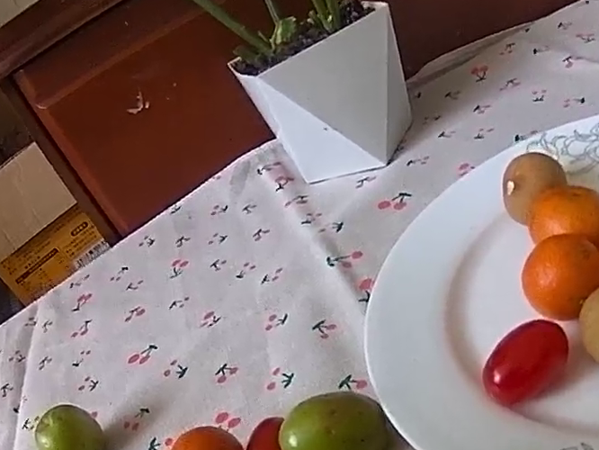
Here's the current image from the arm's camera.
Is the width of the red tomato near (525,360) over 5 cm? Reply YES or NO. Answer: NO
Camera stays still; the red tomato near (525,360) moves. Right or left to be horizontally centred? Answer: left
